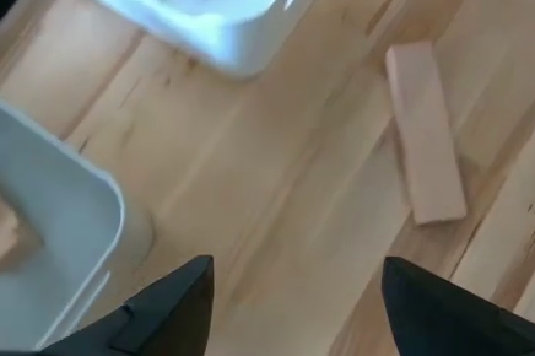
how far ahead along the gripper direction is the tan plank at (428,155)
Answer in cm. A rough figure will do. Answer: Approx. 15 cm
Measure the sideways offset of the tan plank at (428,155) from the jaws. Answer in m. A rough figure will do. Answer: Right by 0.09 m
